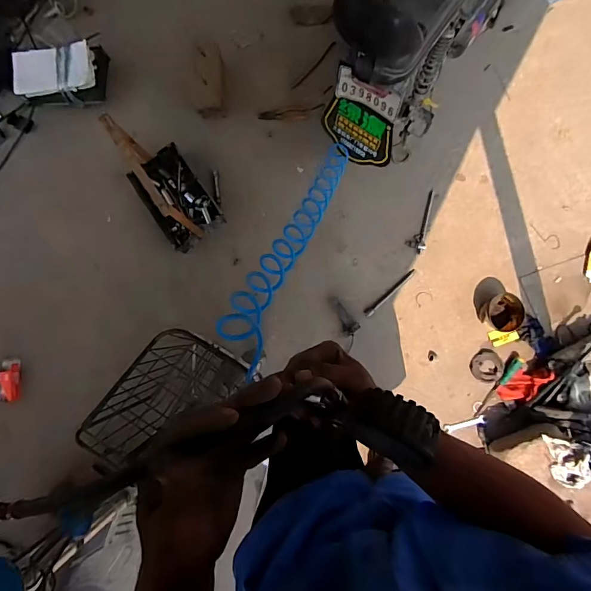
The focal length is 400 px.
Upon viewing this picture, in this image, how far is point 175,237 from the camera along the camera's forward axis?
1455 mm

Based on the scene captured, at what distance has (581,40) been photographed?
4.342 feet

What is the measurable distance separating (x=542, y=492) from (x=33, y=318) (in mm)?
1850

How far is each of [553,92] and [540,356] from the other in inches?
35.26

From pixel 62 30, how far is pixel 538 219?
1.935 metres

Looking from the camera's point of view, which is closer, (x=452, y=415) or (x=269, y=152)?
(x=452, y=415)

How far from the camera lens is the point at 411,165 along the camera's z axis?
1391 mm

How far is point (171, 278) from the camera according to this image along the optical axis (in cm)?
152.3

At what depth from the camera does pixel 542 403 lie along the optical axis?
1.220 metres

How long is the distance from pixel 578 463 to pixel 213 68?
1.688 meters

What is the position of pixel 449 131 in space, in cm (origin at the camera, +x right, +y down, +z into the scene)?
(53.5, -57.0, 137.9)

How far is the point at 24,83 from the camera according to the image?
1473 mm

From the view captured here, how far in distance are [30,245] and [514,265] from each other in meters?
1.853

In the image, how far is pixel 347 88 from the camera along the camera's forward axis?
1014 mm

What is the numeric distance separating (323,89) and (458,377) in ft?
3.795

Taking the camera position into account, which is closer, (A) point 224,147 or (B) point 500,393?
(B) point 500,393

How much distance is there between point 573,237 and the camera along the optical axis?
1.303 meters

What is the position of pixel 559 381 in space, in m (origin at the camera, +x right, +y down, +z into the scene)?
(0.795, 0.260, 1.199)

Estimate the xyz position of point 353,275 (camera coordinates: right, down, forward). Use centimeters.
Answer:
(20.5, -7.0, 139.9)

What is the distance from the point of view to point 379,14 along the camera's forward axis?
28.15 inches

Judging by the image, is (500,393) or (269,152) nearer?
(500,393)
